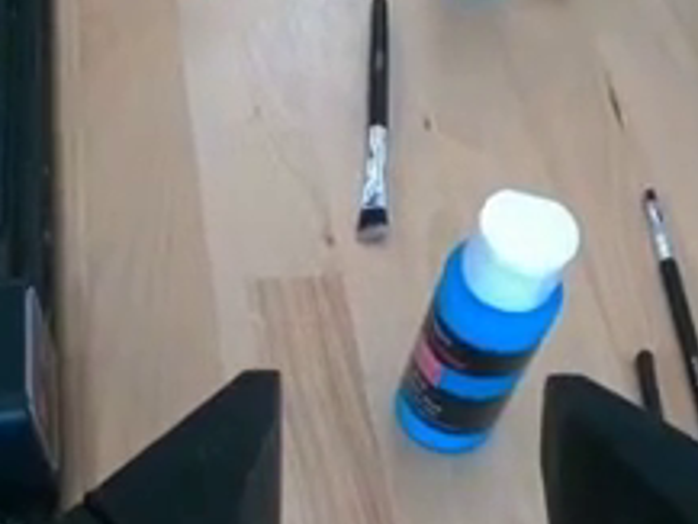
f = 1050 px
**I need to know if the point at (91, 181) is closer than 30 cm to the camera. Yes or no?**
No

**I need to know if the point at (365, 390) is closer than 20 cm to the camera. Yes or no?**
No

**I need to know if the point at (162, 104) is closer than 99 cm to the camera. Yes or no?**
Yes

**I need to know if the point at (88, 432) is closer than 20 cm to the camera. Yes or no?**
No

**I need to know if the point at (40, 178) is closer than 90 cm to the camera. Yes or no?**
Yes

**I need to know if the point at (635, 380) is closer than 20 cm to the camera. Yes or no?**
No

